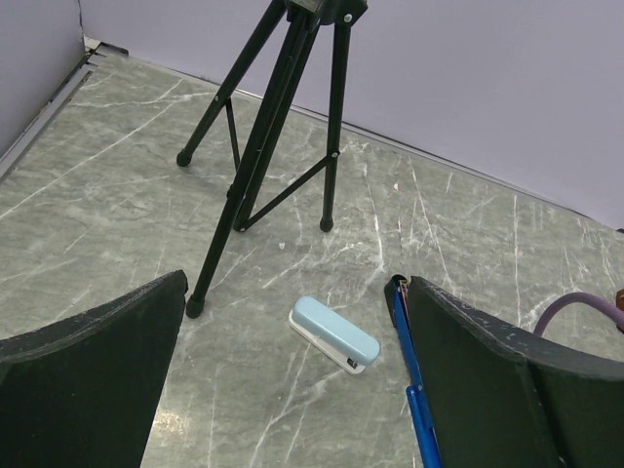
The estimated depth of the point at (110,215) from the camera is 17.5in.
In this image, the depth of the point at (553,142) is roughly 27.5in.
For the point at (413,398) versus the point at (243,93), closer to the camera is the point at (413,398).
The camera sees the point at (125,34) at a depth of 23.7in.
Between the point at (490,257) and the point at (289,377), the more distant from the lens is the point at (490,257).
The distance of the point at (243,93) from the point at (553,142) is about 22.5in.
